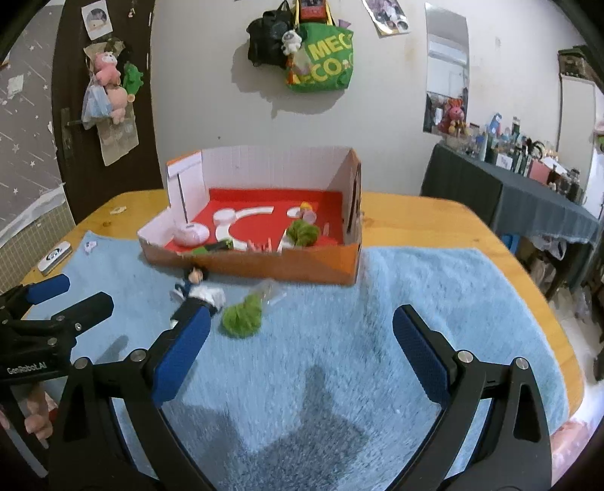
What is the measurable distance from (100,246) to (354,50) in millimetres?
1356

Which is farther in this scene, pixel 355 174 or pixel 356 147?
pixel 356 147

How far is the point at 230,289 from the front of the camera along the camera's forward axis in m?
0.243

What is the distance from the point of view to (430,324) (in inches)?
7.22

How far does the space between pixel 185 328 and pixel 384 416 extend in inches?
5.79

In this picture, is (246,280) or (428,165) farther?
(428,165)

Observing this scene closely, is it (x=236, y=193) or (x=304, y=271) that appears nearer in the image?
(x=304, y=271)

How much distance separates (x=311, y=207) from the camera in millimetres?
399

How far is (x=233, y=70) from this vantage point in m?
1.042

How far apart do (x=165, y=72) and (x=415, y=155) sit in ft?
5.527

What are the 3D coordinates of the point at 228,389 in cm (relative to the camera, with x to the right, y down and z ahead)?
(-5.5, 11.5, 14.8)

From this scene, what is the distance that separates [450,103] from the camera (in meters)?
0.962

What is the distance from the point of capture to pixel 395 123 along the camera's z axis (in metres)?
1.111

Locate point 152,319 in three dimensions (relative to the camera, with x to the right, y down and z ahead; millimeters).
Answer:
(-154, 82, 200)

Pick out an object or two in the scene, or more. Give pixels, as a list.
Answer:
- dark-clothed side table (521, 204)

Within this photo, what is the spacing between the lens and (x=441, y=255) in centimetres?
28.4

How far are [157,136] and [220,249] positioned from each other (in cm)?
156.1

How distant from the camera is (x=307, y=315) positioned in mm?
214
